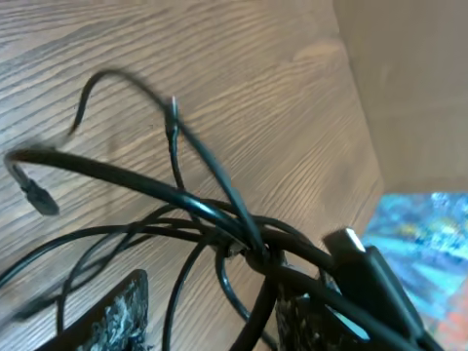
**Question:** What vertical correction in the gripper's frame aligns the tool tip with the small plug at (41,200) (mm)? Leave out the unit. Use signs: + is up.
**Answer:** -63

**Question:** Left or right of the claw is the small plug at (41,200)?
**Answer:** left

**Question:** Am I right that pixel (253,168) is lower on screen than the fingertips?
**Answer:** no

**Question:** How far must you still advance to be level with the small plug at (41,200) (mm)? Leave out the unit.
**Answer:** 158

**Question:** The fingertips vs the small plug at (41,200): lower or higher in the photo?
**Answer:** lower

